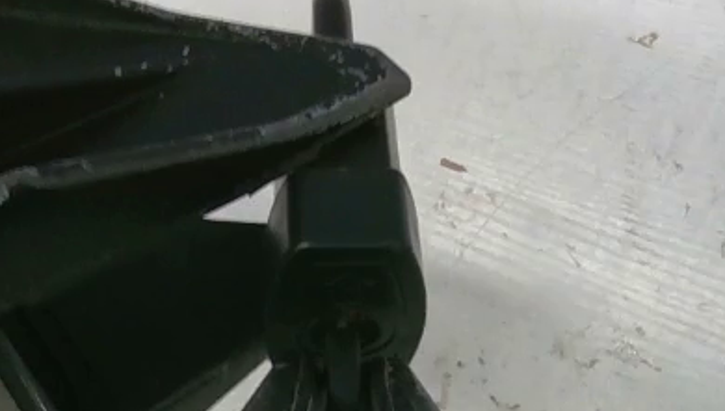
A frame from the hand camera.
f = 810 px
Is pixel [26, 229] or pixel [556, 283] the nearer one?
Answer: Pixel [26, 229]
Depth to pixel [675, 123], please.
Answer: About 12.7 inches
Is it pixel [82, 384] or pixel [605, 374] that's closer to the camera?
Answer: Pixel [82, 384]
